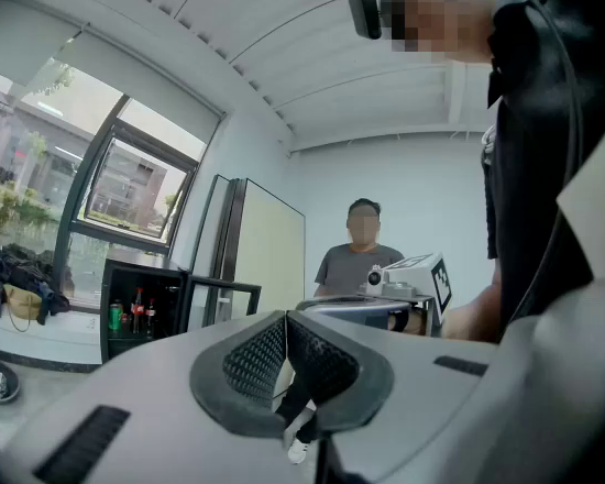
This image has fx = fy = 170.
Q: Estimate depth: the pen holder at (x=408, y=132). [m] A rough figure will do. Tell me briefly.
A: The camera can't see the pen holder from here.
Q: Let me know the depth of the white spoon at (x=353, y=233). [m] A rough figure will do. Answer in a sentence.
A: I'd need a view that shows the white spoon, and this one doesn't.
Q: Which of the two, the point at (x=227, y=270) or the point at (x=350, y=141), is further from the camera? Tell me briefly.
A: The point at (x=350, y=141) is deeper.
